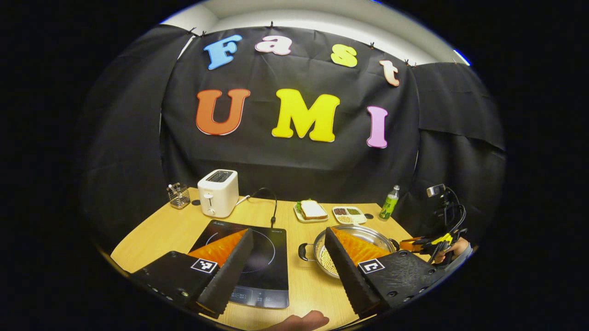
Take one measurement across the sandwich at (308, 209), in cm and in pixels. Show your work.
True span ~ 11.4 cm
Edge pixels: (298, 210), (323, 209)
Span in pixels = sqrt((323 - 298)**2 + (210 - 209)**2) = 25 px
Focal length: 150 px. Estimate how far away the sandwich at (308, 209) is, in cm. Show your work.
Depth = focal length * true span / span in pixels = 150 * 11.4 / 25 = 68.4 cm
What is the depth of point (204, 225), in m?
0.440
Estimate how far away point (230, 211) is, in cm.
55.6
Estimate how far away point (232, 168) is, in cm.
75.7
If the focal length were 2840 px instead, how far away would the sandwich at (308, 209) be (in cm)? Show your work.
Depth = focal length * true span / span in pixels = 2840 * 11.4 / 25 = 1295.0 cm
